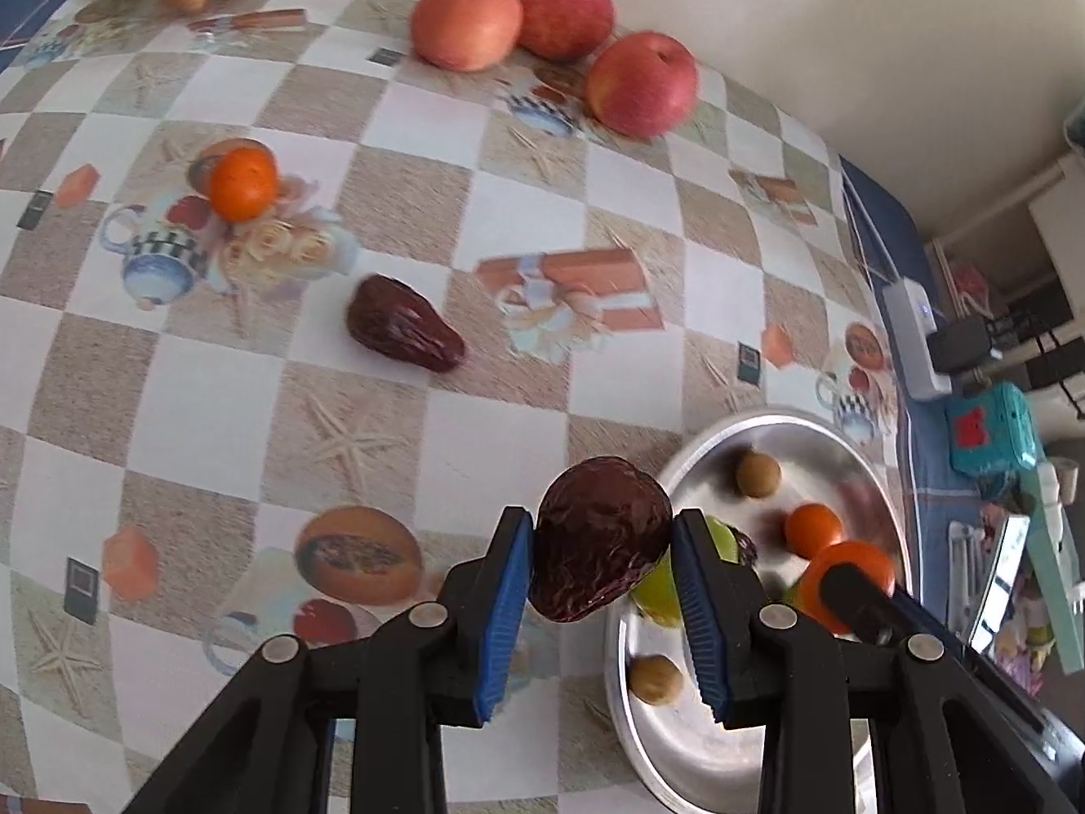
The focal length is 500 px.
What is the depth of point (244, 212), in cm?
17.6
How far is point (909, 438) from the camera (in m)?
0.362
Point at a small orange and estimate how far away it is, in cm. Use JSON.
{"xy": [245, 176], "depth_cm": 16.8}
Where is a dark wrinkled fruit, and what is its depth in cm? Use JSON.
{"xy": [390, 317], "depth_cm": 18.4}
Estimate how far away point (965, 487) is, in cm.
41.9
